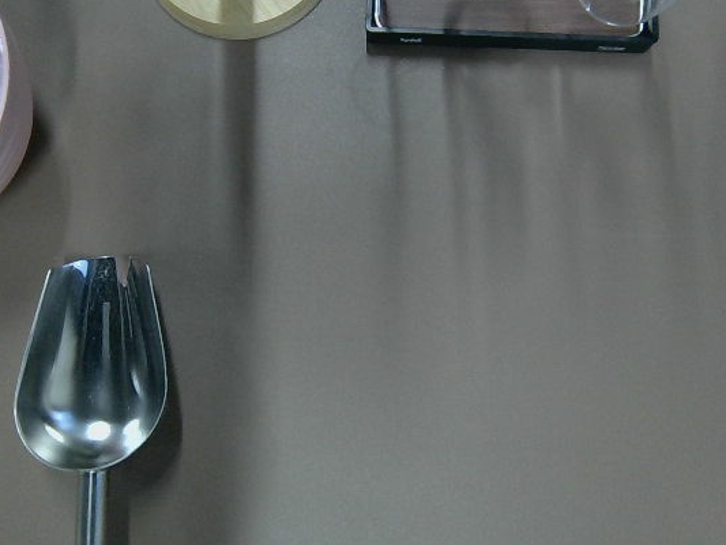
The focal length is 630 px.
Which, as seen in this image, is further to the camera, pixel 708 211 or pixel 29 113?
pixel 708 211

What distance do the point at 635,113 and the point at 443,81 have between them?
0.472 ft

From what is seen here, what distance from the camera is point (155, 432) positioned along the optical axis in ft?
1.431

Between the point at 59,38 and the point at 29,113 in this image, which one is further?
the point at 59,38

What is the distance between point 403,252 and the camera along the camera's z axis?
17.90 inches

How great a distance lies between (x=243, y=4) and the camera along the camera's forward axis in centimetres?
47.0

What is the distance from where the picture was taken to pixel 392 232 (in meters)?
0.457

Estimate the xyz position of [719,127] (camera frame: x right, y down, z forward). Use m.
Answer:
(0.264, -0.107, 0.468)

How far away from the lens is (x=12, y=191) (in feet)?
1.506

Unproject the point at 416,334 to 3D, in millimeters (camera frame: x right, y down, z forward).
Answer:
(38, 44, 446)

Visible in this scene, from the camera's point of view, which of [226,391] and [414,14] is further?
[414,14]

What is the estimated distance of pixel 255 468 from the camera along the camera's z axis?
0.433 metres

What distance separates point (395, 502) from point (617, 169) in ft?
0.941

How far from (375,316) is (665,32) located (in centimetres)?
30.7

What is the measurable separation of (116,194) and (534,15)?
33.6cm

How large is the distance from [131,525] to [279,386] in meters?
0.138

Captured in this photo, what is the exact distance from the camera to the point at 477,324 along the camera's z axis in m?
0.448

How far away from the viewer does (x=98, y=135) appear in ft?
1.526

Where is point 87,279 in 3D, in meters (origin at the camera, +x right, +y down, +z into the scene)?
(-0.189, 0.005, 0.431)

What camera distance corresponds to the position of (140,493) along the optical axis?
43.1 centimetres

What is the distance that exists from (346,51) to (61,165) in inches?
8.92
